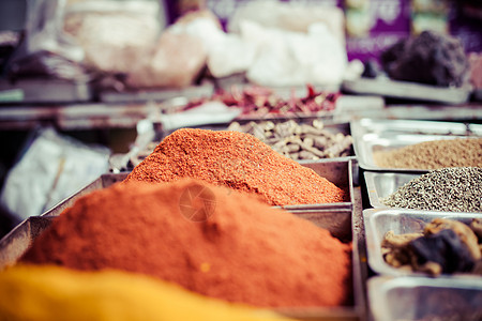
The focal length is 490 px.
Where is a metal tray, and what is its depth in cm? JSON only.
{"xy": [407, 90], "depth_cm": 99.1}
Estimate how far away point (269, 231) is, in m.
0.449
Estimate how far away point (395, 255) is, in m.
0.463
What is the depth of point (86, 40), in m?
1.241
